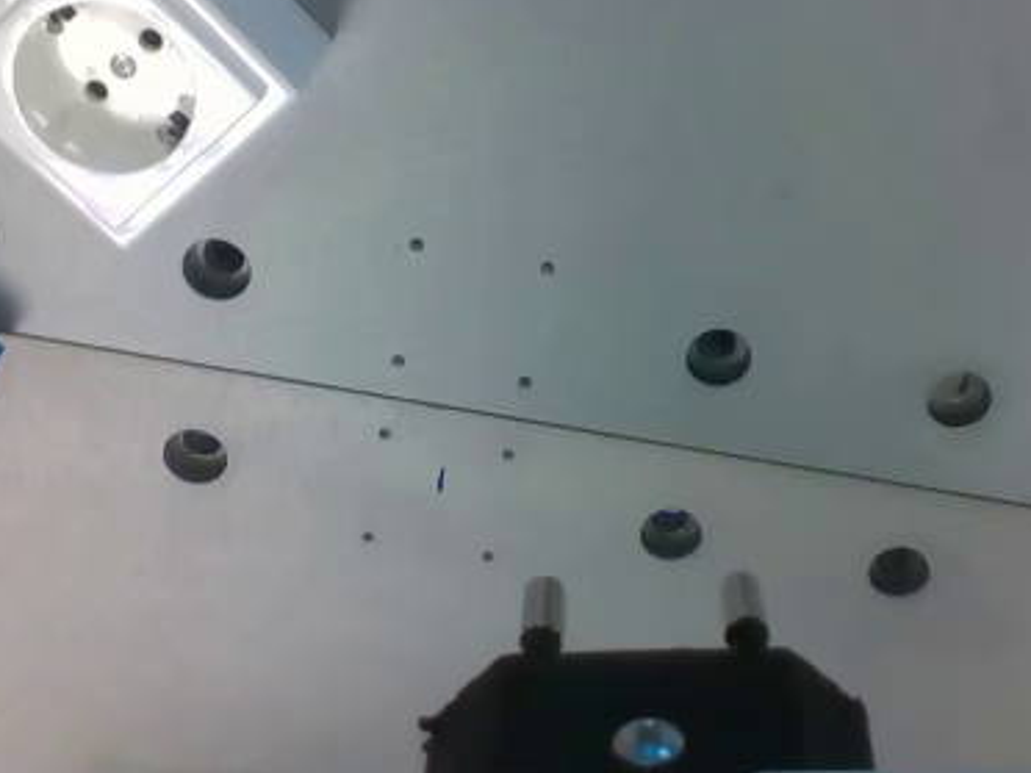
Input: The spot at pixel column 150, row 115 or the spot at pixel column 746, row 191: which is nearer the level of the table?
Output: the spot at pixel column 746, row 191
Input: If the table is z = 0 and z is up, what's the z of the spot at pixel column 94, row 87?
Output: about 3.2 centimetres
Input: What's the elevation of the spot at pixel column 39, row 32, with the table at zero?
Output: about 4.5 centimetres
